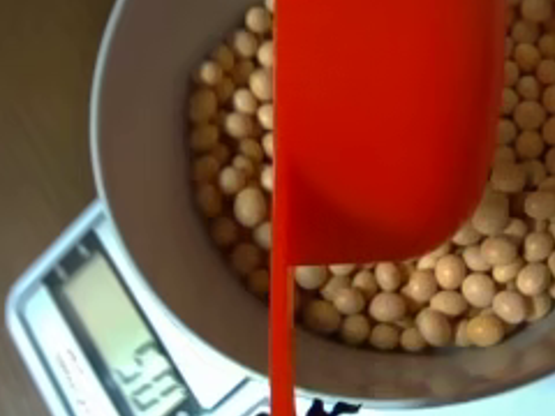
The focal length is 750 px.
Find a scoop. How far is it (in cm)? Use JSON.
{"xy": [387, 33], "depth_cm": 8.8}
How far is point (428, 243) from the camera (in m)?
0.104
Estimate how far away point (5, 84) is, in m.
0.277
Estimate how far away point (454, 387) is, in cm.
12.1
